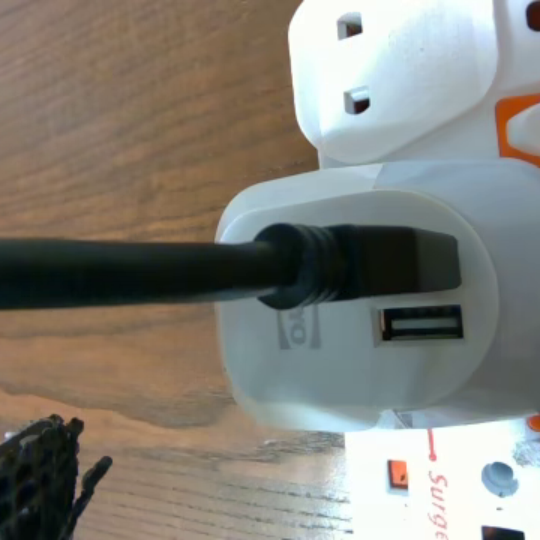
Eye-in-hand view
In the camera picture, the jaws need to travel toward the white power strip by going up.
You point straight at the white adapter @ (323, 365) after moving 0.4 cm right and 1.9 cm up.
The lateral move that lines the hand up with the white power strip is 3.0 cm right.
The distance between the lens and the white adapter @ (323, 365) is 8.7 cm.
